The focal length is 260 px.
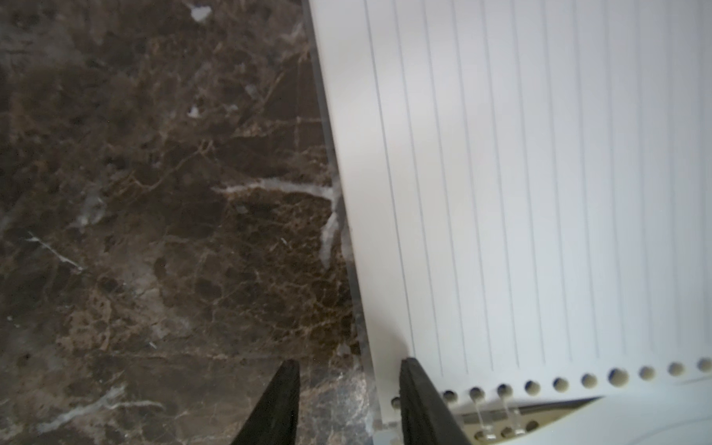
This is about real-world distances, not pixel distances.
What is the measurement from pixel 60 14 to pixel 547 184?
17.8cm

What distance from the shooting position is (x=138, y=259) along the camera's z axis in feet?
0.33

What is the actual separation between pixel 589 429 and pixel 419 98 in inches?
4.96

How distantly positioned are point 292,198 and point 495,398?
10.0 centimetres

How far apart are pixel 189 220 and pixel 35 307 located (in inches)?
3.06

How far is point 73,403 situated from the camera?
0.11 meters

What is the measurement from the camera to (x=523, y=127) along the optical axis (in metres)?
0.09

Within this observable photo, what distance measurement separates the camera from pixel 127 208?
0.324 feet

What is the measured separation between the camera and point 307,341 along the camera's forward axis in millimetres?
103

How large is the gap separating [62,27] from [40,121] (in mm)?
33

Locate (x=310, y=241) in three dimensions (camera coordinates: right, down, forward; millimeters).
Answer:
(-17, 7, 98)

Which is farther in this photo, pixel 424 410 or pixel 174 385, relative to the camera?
pixel 174 385

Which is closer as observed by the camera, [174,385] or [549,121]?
[549,121]

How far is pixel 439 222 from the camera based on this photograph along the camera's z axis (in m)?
0.09

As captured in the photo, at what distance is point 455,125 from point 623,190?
0.186 ft

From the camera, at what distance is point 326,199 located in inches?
3.78

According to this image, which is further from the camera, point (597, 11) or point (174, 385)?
point (174, 385)

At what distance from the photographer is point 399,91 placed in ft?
0.29

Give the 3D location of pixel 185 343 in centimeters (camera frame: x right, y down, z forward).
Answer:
(-6.9, 4.6, 10.4)

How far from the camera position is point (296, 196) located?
0.10 meters

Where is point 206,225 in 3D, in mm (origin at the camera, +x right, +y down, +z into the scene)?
(-57, 1, 99)
